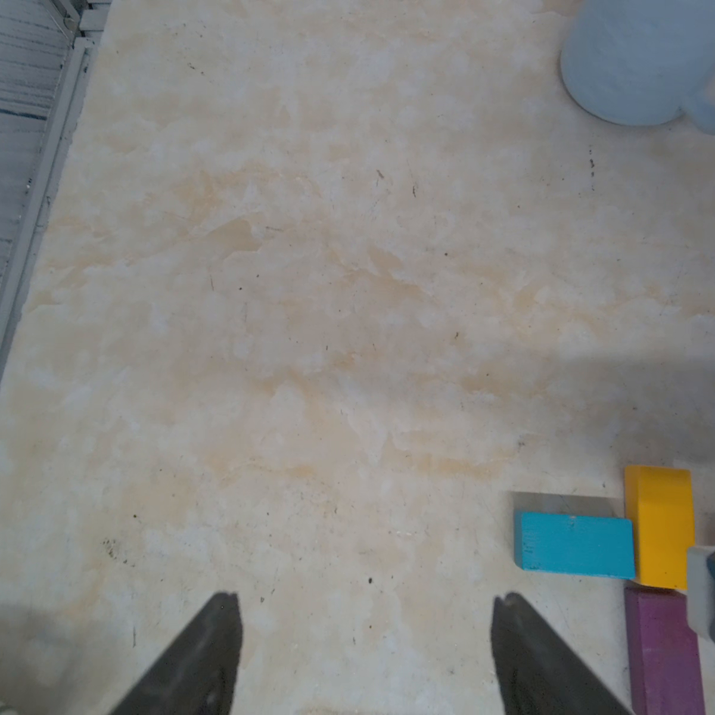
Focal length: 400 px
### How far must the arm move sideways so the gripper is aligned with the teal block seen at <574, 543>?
right 4.8 inches

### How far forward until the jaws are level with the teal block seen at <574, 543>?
3.7 inches

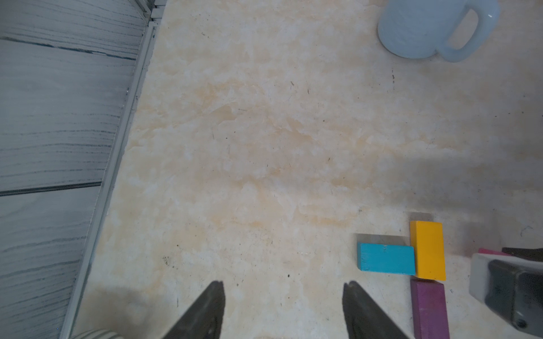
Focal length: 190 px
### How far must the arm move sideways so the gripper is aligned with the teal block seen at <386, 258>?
right 4.9 inches

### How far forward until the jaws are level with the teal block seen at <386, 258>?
3.7 inches

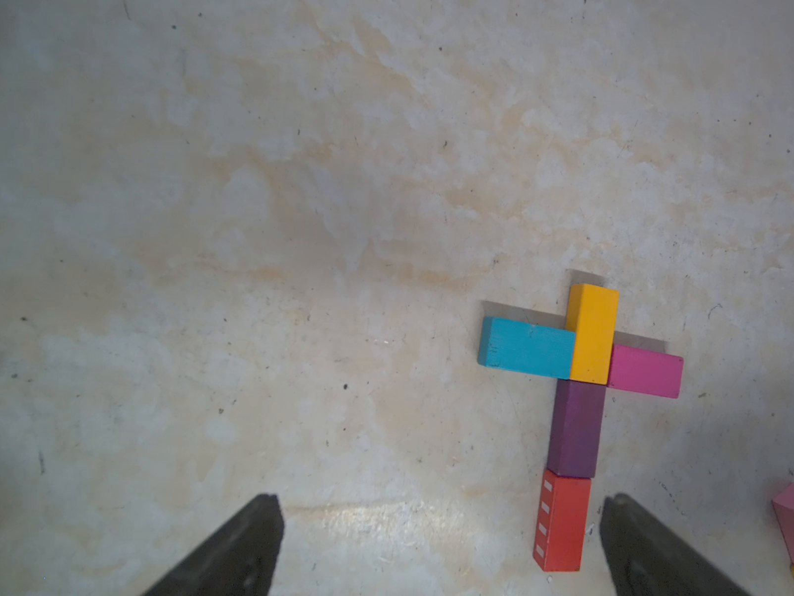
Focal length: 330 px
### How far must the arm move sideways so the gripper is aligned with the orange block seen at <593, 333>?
right 4.2 inches

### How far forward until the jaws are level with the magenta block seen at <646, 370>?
4.9 inches

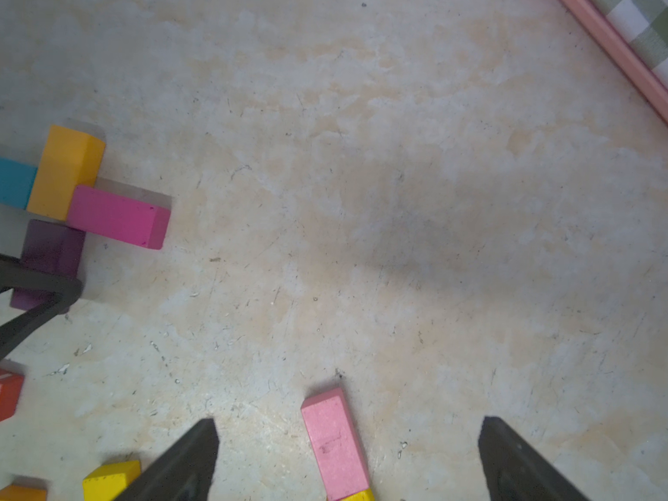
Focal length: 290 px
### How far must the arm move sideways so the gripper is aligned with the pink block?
left 0.5 inches

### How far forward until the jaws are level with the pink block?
2.1 inches

